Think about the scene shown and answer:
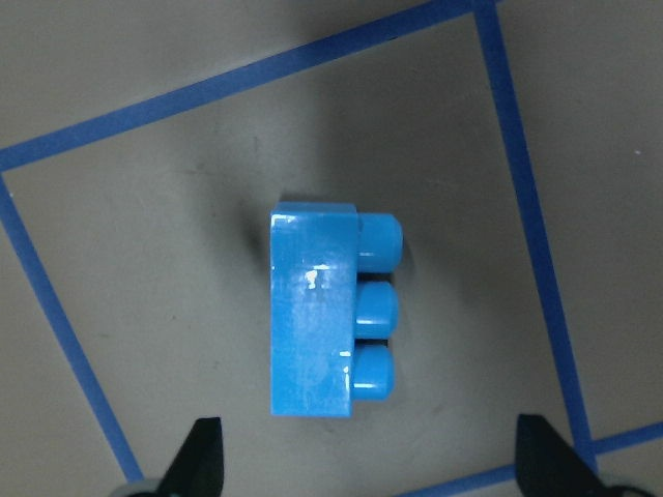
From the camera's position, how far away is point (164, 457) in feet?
0.799

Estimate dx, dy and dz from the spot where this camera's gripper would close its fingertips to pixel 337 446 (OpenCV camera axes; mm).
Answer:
(-11, 43, 82)

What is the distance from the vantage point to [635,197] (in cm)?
21.5

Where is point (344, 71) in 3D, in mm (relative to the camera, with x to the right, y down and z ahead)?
(4, -74, 202)

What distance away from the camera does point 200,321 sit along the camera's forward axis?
0.227m

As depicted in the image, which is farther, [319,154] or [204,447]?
[319,154]

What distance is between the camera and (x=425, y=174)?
21.2 centimetres

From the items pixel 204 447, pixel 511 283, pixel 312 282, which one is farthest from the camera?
pixel 511 283

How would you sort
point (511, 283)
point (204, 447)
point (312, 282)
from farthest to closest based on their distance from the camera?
point (511, 283)
point (312, 282)
point (204, 447)

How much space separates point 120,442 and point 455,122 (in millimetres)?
226

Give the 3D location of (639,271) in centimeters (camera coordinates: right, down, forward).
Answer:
(14.2, 1.1, 22.3)

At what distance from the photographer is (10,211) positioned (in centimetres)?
21.7

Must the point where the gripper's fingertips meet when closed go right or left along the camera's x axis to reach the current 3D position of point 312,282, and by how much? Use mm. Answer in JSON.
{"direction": "left", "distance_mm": 22}

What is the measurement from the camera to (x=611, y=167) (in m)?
0.212

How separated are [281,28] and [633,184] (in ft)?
0.553

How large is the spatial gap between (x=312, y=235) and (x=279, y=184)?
34 millimetres

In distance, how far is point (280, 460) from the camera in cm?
24.4

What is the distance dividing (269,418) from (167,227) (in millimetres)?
107

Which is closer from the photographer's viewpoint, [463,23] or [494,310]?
[463,23]

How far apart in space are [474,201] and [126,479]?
0.224 meters

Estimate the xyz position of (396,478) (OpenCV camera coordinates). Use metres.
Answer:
(0.031, 0.120, 0.247)

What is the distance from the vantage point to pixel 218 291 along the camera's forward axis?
0.734 feet

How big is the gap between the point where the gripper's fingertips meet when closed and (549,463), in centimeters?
5.7

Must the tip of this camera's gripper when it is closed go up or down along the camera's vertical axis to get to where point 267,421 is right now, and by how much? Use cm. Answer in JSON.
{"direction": "down", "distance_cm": 2.9}

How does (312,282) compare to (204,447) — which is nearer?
(204,447)

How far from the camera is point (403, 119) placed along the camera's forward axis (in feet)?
0.677

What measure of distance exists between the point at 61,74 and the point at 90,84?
0.042 ft
